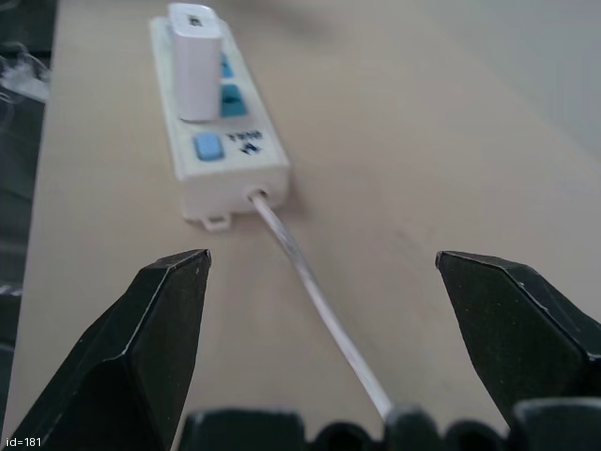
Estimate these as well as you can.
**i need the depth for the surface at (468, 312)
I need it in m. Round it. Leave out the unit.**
0.09

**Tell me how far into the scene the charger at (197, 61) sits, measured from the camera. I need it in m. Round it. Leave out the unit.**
0.19

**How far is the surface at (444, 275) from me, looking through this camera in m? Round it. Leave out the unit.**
0.10

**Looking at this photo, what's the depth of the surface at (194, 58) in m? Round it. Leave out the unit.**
0.19

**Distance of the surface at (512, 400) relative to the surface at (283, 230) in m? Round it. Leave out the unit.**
0.15

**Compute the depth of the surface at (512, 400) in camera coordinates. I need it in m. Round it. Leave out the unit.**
0.07

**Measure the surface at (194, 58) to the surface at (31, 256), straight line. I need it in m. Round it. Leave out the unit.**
0.13

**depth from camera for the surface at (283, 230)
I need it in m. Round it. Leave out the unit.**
0.21

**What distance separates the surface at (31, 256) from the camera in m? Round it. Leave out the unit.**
0.19

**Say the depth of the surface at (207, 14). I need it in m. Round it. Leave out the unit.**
0.20

